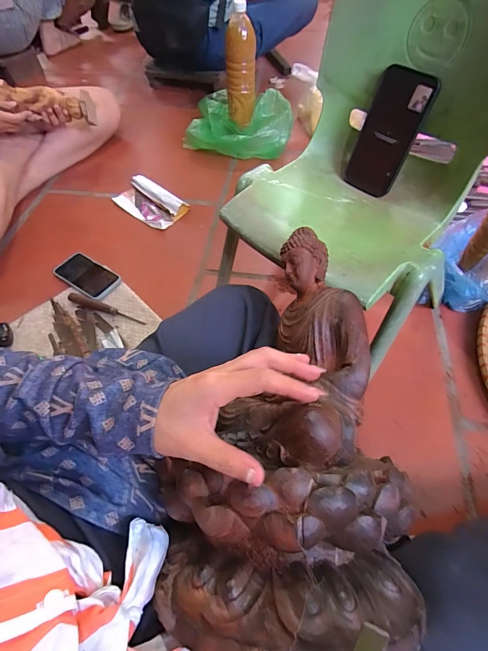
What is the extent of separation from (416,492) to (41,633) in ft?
1.615

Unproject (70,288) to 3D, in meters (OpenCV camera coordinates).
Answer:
(-0.376, -0.082, 0.759)

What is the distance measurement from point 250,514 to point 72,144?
111.6 centimetres

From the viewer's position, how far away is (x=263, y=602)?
247 millimetres

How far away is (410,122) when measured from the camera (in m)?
0.478

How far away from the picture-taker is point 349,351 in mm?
340

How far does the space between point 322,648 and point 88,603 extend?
0.157 metres

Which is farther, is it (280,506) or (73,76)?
(73,76)

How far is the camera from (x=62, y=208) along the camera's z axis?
929mm

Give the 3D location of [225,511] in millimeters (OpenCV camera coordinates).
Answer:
(-14, 137, 257)

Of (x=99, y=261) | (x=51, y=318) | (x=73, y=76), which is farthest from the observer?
(x=73, y=76)

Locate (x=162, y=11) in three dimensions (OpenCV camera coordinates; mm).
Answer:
(-236, -906, 999)

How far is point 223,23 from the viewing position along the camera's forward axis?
105.0cm

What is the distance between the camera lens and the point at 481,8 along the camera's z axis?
37.9 centimetres

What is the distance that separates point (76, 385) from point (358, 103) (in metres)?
0.551

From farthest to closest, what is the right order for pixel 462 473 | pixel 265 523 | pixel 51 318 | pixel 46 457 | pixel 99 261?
1. pixel 99 261
2. pixel 51 318
3. pixel 462 473
4. pixel 46 457
5. pixel 265 523

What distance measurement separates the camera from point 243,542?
28.2 cm

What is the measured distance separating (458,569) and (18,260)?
0.968 metres

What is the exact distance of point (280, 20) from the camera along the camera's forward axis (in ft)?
3.660

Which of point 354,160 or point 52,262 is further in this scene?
point 52,262

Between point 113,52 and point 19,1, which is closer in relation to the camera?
point 19,1

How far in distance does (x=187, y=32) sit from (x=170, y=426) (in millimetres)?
1256

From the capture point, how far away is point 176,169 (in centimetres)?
99.0
